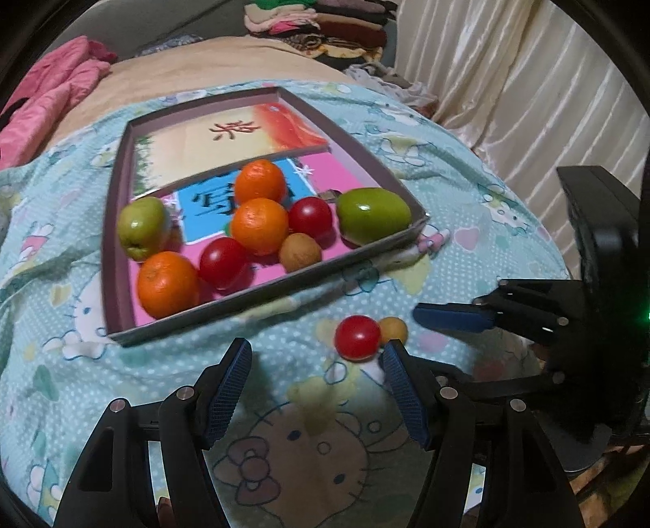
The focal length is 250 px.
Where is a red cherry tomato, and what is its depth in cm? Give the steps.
Pixel: (357, 336)
Endpoints: (334, 338), (380, 338)
Size in the image = 380 − 334 = 46 px
True size ≈ 2.8 cm
Distance = focal length × true size ÷ size in the image = 250 × 2.8 ÷ 46 = 15.2 cm
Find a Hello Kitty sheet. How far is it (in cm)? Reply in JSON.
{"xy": [317, 420], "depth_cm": 12.4}
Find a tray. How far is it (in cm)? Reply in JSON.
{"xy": [321, 162], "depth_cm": 23.3}
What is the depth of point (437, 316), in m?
0.15
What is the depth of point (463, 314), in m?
0.14
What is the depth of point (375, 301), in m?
0.17
